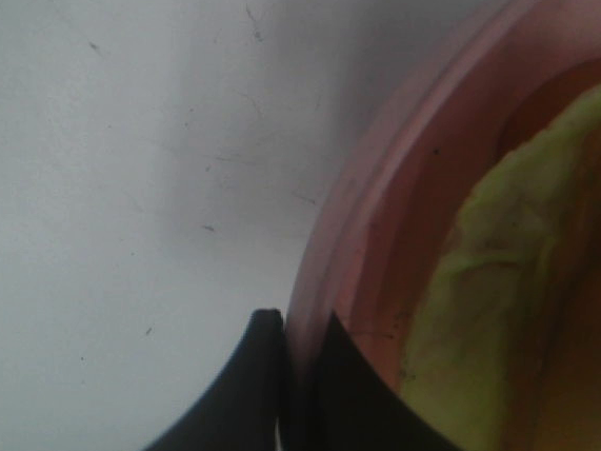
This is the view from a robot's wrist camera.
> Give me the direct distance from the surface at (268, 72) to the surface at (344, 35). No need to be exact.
3cm.
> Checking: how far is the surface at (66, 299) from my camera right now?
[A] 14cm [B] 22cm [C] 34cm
B
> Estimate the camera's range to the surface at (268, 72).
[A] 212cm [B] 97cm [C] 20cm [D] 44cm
C
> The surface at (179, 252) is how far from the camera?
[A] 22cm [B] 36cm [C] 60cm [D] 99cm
A
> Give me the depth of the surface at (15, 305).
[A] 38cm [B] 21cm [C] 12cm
B
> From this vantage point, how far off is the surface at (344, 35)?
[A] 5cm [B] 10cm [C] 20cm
C
